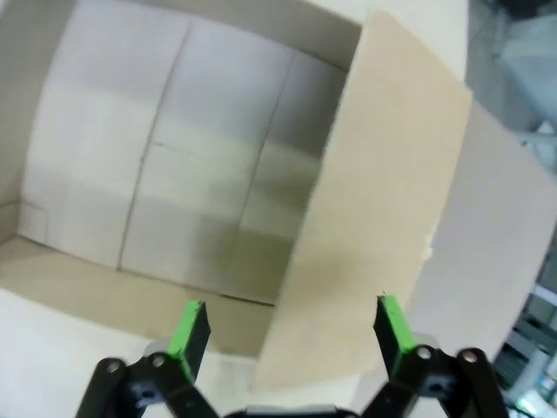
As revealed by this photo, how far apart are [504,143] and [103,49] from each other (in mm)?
487

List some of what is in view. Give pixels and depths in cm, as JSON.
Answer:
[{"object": "bare cardboard floor", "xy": [173, 158], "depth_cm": 26.6}]

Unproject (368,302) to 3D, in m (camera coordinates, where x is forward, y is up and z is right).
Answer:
(0.200, -0.059, 0.060)

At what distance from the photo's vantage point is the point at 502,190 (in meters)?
0.362

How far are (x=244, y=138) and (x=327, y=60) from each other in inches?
4.25

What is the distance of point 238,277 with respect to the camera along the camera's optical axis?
0.302 metres

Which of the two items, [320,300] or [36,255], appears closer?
[320,300]

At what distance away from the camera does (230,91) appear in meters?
0.264

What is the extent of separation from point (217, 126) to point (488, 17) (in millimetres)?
1731

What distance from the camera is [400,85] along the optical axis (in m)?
0.162

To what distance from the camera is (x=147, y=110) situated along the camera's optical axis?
25.0cm

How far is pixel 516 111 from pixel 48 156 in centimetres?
190.5

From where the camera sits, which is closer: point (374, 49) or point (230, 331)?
point (374, 49)

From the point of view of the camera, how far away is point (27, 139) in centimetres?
22.3

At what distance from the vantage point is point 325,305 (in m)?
0.181

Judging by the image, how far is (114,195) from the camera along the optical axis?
0.258m

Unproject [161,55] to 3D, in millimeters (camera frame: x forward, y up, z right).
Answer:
(241, 141, -104)

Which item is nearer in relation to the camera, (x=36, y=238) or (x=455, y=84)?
(x=455, y=84)
